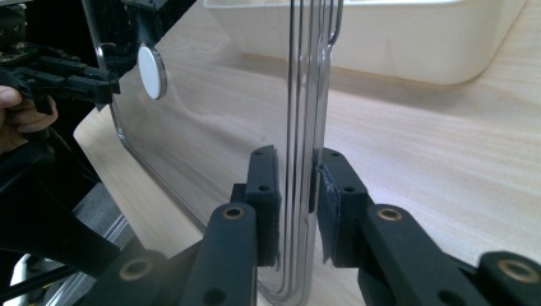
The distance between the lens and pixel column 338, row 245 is 0.078 m.
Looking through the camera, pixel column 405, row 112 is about 0.214 m away.
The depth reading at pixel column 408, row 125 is 0.208 m.
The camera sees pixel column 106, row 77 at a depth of 0.296 m.
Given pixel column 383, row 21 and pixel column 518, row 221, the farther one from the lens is pixel column 383, row 21.
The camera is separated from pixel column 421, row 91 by 0.217 m.
